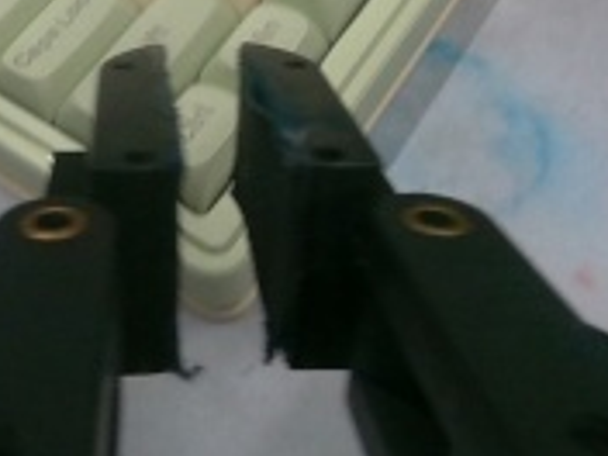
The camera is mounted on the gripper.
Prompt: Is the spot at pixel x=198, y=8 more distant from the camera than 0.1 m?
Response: yes

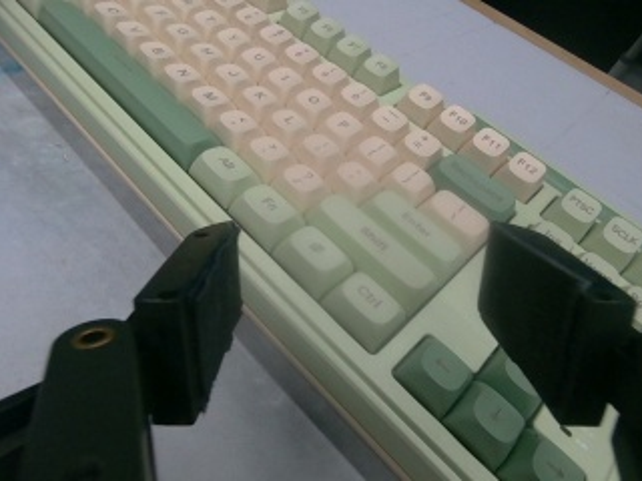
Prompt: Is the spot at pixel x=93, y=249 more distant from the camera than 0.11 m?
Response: yes

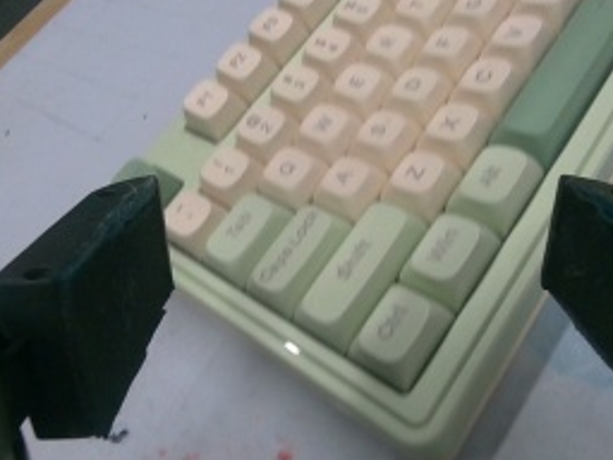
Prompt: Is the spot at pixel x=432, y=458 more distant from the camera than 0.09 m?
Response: yes

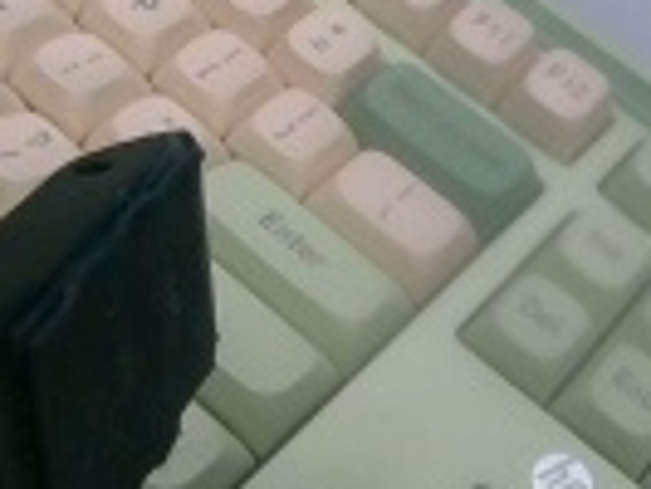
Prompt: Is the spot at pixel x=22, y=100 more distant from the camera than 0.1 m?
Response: yes

